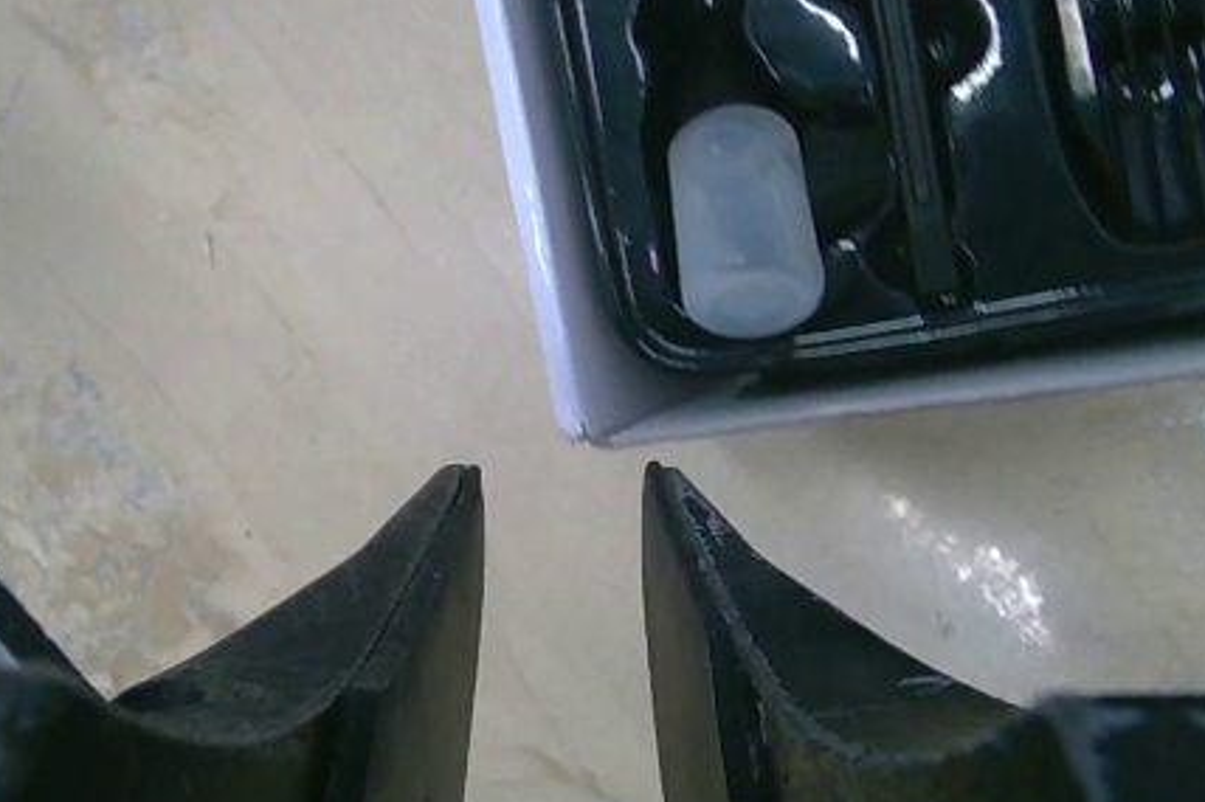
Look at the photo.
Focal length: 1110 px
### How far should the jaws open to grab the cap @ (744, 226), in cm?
2 centimetres

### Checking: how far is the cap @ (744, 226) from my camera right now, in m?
0.16 metres

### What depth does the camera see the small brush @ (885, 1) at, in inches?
6 inches

